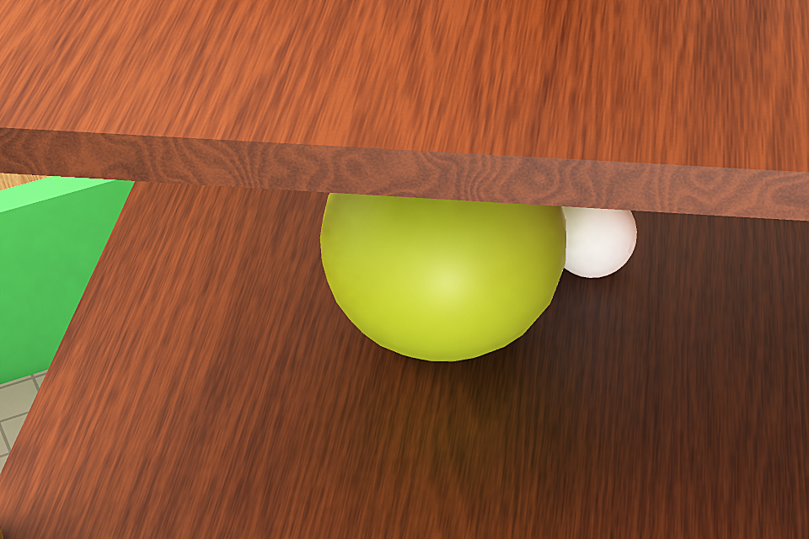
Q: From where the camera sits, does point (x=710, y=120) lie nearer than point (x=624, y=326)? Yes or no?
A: Yes.
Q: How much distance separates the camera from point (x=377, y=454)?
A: 504 mm.
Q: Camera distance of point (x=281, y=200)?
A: 605 mm.
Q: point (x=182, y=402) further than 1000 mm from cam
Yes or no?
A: No.
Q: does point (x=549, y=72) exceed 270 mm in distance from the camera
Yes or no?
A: Yes.
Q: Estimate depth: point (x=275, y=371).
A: 534 mm.
